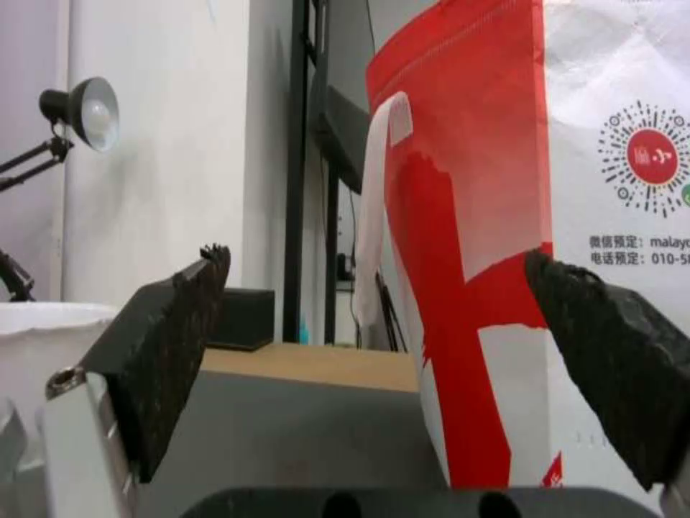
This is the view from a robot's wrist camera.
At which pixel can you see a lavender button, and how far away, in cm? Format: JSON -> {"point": null, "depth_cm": null}
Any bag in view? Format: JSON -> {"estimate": true}
